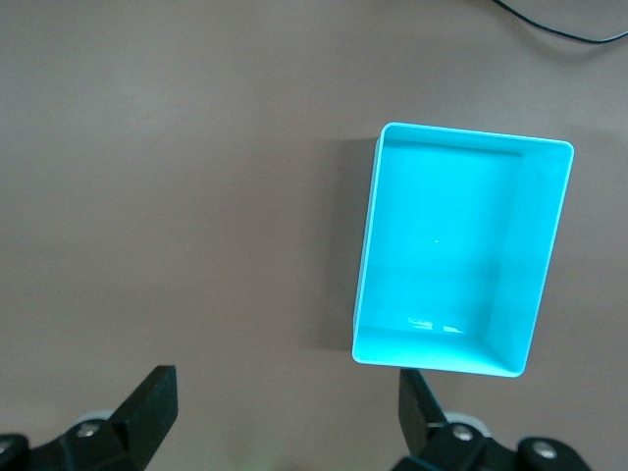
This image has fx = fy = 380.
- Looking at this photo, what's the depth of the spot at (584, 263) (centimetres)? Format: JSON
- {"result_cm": 59.1}
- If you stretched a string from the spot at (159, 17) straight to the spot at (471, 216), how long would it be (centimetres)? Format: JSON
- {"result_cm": 53.7}
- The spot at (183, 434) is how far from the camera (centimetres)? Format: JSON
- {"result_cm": 65.5}
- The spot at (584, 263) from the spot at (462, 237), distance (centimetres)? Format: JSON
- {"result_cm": 19.8}
